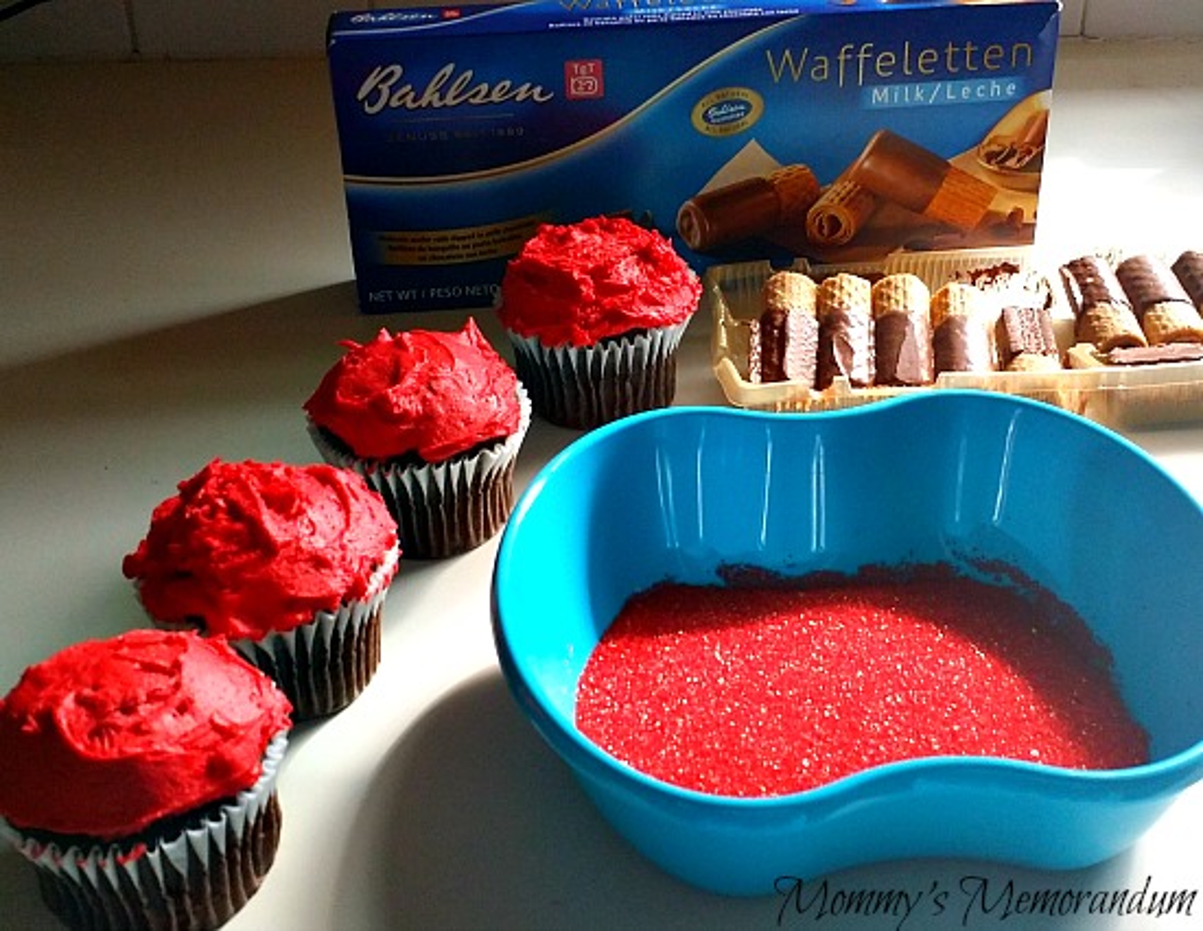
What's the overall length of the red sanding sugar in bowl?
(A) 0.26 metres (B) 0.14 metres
(B)
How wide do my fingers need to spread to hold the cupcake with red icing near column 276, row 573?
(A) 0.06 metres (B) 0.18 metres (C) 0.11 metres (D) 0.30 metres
(A)
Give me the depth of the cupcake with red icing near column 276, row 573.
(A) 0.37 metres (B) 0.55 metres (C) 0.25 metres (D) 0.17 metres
(B)
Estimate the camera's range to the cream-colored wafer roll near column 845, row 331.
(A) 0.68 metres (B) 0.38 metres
(A)
